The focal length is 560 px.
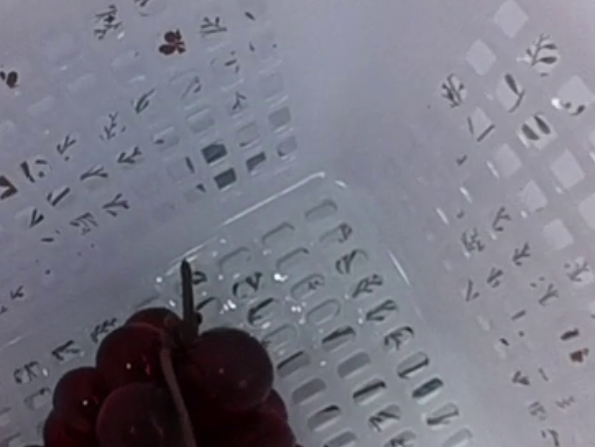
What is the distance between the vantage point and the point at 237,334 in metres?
0.122

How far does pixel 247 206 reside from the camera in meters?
0.181

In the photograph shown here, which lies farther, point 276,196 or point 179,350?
point 276,196

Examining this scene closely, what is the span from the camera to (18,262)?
0.477ft

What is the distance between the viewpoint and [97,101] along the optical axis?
0.118 meters

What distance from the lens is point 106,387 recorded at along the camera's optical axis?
121 mm

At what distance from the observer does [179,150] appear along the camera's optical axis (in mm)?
146

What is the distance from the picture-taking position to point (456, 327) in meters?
0.167

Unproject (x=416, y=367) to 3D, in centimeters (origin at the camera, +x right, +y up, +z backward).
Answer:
(3.8, -4.6, -17.3)

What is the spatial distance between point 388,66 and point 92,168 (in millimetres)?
79

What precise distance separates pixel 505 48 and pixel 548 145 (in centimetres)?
2.1

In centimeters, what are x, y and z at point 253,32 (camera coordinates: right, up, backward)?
(-1.0, 4.5, -12.5)

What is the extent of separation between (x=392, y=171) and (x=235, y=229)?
0.177ft

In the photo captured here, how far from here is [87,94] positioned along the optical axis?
0.115 m

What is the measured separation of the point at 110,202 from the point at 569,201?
114 millimetres

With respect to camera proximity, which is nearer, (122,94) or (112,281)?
(122,94)

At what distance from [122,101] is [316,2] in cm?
5.0

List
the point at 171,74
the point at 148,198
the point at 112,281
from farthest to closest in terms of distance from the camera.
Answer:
the point at 112,281 > the point at 148,198 > the point at 171,74

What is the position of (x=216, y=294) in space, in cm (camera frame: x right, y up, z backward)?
(-2.6, -2.3, -17.6)

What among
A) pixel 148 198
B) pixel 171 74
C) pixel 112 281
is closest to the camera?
pixel 171 74

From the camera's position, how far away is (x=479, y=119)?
0.400ft

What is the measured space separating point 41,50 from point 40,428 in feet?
0.414

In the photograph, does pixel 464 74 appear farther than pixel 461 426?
No
